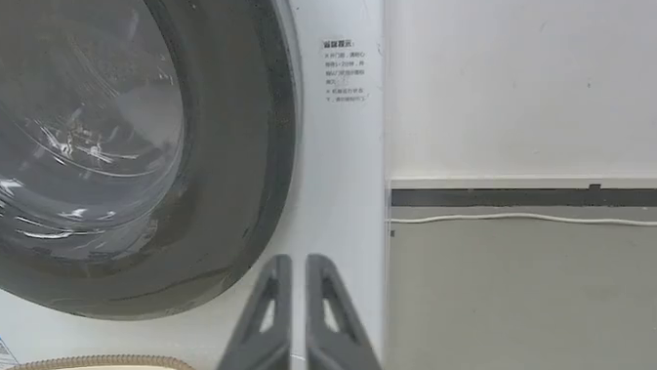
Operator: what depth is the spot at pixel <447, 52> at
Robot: It's about 88.6 cm away.
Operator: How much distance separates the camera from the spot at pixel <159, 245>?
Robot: 41.9 cm or so.
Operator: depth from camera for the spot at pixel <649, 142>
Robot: Estimated at 91.8 cm.
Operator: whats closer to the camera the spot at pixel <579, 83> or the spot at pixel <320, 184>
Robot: The spot at pixel <320, 184>.
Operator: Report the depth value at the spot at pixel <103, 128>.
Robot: Somewhere near 45.3 cm.
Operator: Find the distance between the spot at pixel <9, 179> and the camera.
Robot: Approximately 49.2 cm.
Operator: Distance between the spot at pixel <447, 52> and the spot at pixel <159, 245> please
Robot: Roughly 65.2 cm in a straight line.
